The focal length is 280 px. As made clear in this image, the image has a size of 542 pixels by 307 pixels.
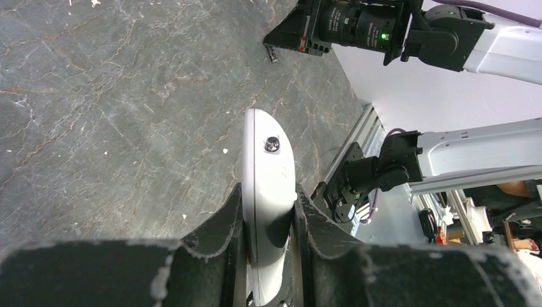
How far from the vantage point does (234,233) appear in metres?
0.082

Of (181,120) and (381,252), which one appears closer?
(381,252)

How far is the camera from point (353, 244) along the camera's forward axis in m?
0.073

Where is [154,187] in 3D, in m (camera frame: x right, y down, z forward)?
(-0.120, 0.033, 0.272)

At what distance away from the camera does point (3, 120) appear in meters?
0.202

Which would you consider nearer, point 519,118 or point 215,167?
point 215,167

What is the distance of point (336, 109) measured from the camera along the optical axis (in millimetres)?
608

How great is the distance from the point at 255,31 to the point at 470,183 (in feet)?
2.068

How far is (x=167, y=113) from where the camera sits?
11.88 inches

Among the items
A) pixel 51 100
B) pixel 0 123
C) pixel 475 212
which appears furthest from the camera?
pixel 475 212

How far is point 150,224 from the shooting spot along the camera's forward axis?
0.260 meters

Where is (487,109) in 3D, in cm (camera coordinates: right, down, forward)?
(50.3, -10.4, 64.6)

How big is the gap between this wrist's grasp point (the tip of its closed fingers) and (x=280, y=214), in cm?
4.5

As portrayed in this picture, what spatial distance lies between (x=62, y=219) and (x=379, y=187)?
18.02 inches

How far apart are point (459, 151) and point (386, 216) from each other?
29.0cm

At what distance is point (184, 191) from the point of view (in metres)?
0.295

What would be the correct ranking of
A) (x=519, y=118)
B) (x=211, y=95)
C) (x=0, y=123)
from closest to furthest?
(x=0, y=123) → (x=211, y=95) → (x=519, y=118)

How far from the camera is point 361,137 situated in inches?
25.96

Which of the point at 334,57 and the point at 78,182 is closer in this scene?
the point at 78,182

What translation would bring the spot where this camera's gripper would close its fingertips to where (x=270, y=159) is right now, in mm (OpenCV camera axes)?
(1, -17, -47)

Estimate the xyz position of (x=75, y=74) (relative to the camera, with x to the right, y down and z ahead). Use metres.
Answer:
(-0.179, -0.071, 0.244)

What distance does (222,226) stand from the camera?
0.287ft

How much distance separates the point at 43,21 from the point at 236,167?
23.4 centimetres

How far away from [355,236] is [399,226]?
0.238m

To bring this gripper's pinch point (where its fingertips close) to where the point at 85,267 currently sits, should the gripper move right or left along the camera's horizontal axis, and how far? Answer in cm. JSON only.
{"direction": "left", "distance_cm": 2.0}

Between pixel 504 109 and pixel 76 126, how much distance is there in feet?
2.654

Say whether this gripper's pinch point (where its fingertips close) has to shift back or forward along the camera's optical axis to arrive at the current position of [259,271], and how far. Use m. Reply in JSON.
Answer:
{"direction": "back", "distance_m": 0.038}
